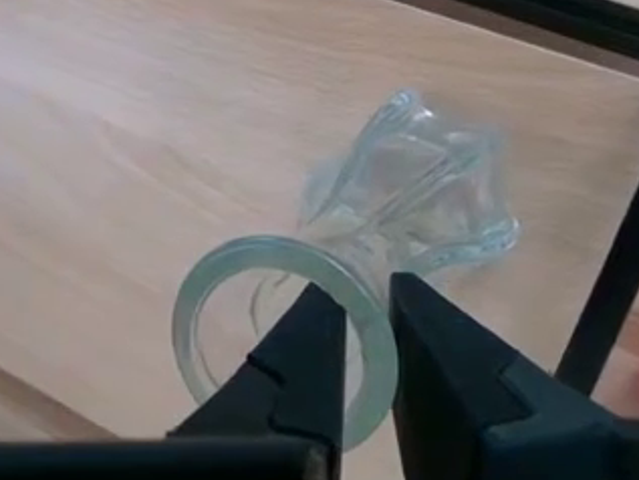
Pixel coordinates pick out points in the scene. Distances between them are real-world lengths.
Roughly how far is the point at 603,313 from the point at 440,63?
0.309ft

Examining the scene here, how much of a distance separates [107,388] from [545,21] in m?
0.28

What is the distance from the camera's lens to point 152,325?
260 millimetres

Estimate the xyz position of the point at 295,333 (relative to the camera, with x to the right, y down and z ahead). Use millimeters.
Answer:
(-3, 12, 82)

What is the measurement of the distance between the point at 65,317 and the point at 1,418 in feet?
0.84

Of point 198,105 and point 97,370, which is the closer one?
point 198,105

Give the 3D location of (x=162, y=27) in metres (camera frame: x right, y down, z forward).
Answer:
(-0.060, -0.082, 0.244)

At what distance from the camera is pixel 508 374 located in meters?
0.07

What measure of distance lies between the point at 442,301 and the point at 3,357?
0.25m

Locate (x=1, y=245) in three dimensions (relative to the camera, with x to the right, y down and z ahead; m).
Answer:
(-0.137, 0.002, 0.277)

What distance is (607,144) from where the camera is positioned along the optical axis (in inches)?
8.09

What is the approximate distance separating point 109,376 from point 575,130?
199 millimetres

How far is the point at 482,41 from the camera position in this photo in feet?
0.70

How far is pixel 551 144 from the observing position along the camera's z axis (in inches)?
8.28

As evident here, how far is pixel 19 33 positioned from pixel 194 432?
254mm

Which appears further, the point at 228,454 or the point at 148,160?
the point at 148,160

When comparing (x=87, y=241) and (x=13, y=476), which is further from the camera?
(x=87, y=241)

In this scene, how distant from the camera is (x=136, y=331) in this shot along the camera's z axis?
10.32 inches

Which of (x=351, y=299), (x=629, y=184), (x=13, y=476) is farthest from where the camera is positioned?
(x=629, y=184)

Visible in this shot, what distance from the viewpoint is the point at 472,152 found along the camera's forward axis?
216 millimetres

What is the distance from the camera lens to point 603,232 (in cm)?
20.9

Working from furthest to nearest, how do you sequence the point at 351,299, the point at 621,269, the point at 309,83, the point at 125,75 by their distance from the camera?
the point at 125,75
the point at 309,83
the point at 621,269
the point at 351,299

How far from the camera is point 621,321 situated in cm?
18.2
